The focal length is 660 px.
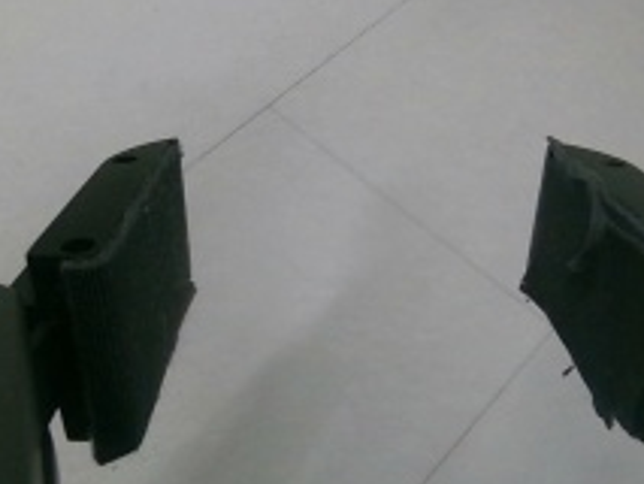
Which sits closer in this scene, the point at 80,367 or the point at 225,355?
the point at 80,367

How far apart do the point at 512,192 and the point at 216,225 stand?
0.074 meters

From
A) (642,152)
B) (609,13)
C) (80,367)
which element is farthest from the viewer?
(609,13)

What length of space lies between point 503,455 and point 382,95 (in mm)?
98

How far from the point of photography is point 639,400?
0.269 feet

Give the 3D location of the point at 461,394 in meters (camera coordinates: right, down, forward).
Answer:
(0.030, 0.033, 0.139)

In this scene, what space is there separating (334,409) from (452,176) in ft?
0.217

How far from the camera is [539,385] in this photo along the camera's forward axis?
0.460 feet

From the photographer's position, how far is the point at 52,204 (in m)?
0.163

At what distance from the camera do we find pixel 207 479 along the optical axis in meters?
0.131

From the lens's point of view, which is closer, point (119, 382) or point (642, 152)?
point (119, 382)

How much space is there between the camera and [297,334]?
0.146m

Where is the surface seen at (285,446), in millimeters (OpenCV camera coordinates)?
(-7, 42, 134)

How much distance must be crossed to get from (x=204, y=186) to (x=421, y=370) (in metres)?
0.070

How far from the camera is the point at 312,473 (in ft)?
0.430

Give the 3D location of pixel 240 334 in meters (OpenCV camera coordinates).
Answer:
(-0.018, 0.021, 0.146)

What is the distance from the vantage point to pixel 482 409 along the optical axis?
0.451 ft

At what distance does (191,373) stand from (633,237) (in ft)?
0.309

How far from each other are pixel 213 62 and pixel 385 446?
4.54 inches

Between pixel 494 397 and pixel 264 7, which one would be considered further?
pixel 264 7

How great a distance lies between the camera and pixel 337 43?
0.623 feet

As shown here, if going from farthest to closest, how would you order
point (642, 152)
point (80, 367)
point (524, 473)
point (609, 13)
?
point (609, 13), point (642, 152), point (524, 473), point (80, 367)

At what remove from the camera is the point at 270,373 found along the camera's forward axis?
14.2 centimetres
